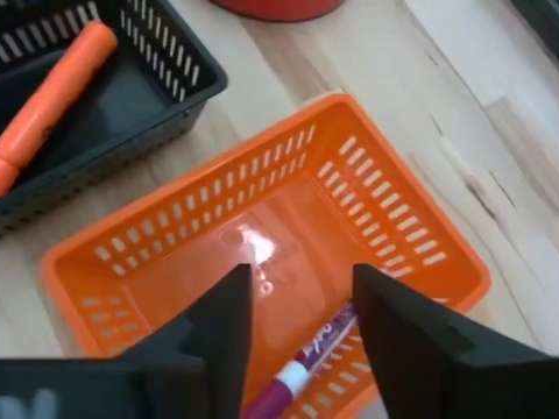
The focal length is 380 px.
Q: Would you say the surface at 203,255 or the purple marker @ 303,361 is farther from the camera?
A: The surface at 203,255.
